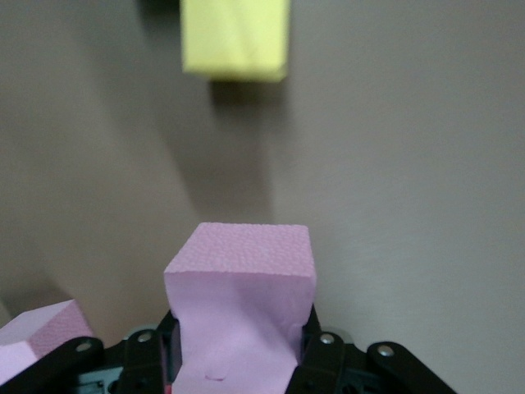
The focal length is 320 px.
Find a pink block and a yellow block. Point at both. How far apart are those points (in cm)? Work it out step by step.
Pink block: at (239, 279), depth: about 11.7 cm
Yellow block: at (234, 38), depth: about 18.2 cm
Offset in the image plane: about 12.2 cm
Depth offset = 18.2 - 11.7 = 6.5 cm
Distance = sqrt(offset in the image plane^2 + depth offset^2) = sqrt(12.2^2 + 6.5^2) = 13.8 cm
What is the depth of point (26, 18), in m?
0.24
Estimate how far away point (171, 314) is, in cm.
13.2
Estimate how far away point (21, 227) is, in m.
0.29
